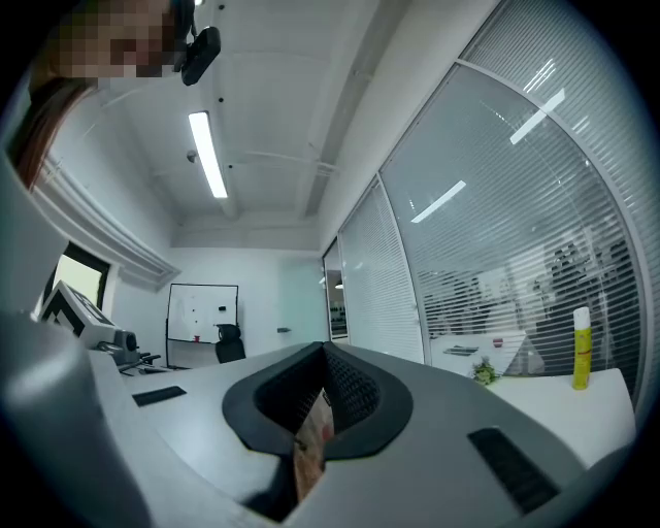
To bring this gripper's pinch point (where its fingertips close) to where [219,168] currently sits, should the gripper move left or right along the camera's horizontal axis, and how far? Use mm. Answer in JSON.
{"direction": "left", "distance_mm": 1249}

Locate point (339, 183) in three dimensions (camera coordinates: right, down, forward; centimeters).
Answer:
(18.2, -121.8, 215.9)

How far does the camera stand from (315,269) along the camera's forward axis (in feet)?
9.500

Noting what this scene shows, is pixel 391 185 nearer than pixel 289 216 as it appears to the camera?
Yes

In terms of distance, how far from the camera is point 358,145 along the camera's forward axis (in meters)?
1.601

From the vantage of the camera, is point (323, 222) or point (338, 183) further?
point (323, 222)

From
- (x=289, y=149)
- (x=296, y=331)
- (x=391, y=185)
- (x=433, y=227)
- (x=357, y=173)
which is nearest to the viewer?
(x=433, y=227)

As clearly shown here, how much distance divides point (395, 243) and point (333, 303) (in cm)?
189.9

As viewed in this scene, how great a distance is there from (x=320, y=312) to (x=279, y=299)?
73.0 cm

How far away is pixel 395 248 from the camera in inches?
44.57

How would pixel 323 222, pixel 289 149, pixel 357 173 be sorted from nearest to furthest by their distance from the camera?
pixel 357 173 → pixel 289 149 → pixel 323 222

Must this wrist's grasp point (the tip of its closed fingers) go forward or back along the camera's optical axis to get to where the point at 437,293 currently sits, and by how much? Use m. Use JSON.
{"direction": "forward", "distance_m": 0.661}

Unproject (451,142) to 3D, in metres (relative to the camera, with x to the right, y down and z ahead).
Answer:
(0.698, -0.690, 0.606)

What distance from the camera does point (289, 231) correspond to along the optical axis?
3.058 meters

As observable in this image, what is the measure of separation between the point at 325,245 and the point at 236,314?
1.831 m

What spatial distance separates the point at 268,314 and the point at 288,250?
121.0 cm

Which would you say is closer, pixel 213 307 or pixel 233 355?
pixel 233 355

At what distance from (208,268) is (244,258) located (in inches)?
27.10

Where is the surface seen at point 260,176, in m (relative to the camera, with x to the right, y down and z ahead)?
(-1.132, -1.488, 2.313)

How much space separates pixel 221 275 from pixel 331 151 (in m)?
2.763

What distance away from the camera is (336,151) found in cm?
213.5

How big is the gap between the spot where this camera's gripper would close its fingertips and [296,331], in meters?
2.616

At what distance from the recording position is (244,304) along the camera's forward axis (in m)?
2.375

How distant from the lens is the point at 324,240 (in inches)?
110.43

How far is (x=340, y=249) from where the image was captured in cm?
216.7

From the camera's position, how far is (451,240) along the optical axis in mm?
694

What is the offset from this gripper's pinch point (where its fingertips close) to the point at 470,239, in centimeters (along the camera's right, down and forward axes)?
(69.4, -17.4, 48.3)
